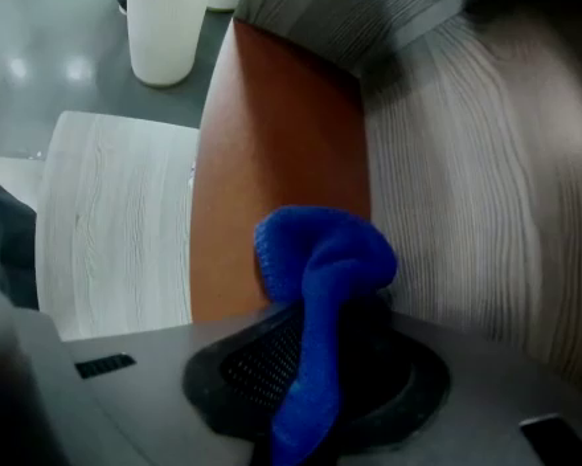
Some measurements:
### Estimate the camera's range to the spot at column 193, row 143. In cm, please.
38.9 cm from the camera.

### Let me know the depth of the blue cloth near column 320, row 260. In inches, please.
About 4.2 in from the camera.

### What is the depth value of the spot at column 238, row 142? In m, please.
It's about 0.111 m away.

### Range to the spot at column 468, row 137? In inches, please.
Close to 3.2 in.

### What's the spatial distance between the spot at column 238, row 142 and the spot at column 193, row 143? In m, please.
My estimate is 0.356 m.

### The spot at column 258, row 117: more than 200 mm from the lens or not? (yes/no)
No

